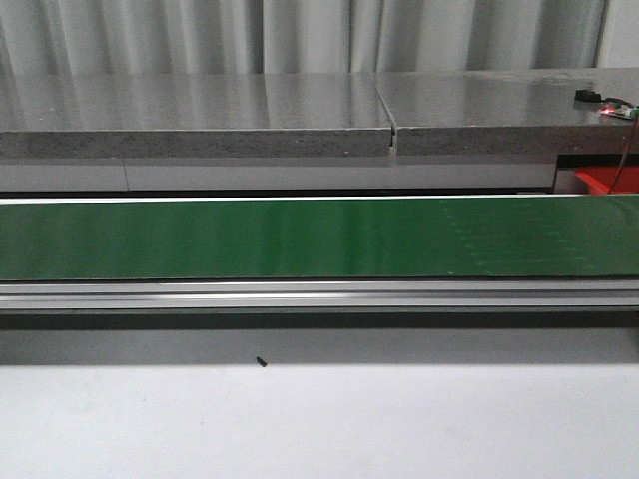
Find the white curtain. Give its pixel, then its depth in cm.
(38, 37), 127.1 cm
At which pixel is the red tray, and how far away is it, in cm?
(600, 178), 66.2 cm
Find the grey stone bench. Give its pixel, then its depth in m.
(456, 130), 0.634 m
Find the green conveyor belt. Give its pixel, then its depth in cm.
(571, 236), 38.8 cm
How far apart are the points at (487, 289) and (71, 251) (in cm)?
31.4
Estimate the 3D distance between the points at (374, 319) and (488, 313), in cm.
9.6
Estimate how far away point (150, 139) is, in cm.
65.5
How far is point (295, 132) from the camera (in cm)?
64.4
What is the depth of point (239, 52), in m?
1.238
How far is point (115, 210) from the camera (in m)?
0.457
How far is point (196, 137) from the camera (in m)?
0.649
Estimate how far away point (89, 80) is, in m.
1.278
